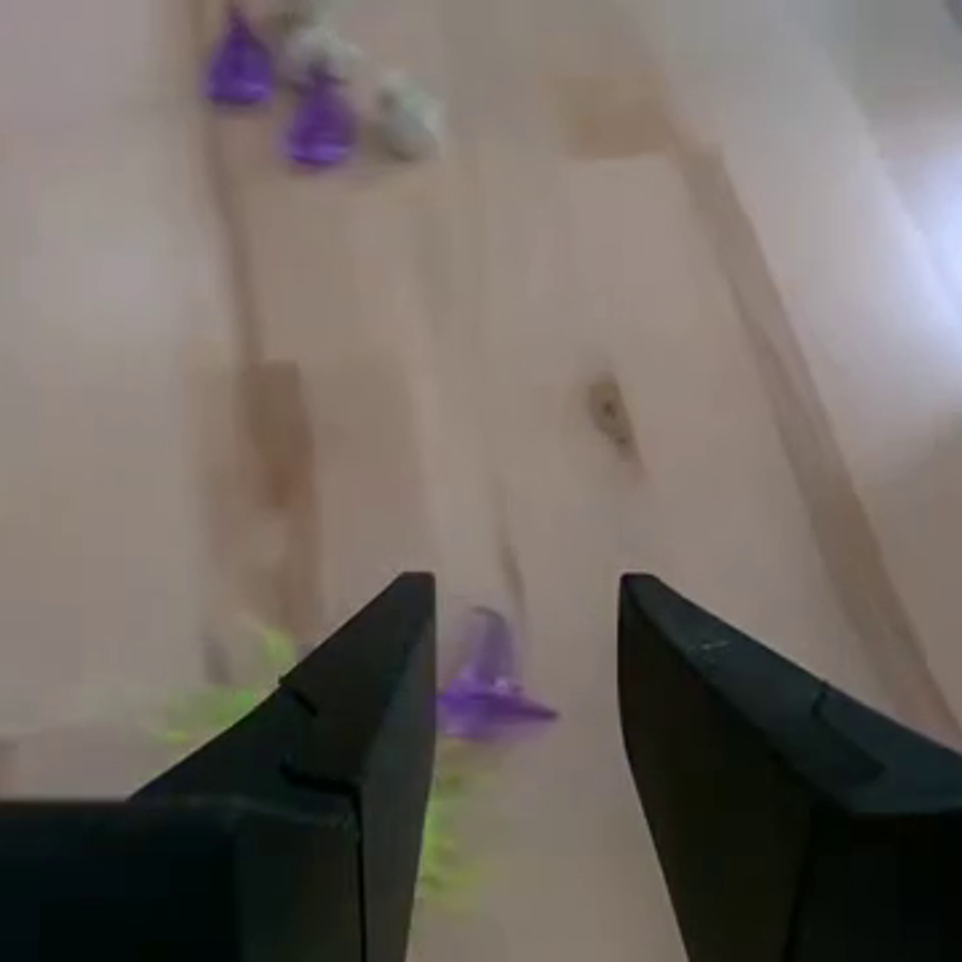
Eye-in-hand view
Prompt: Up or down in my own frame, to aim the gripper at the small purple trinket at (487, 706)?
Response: down

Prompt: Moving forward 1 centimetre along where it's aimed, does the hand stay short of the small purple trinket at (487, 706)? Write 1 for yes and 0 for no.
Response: 1

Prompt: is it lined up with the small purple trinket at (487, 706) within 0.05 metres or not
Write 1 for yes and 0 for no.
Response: 1

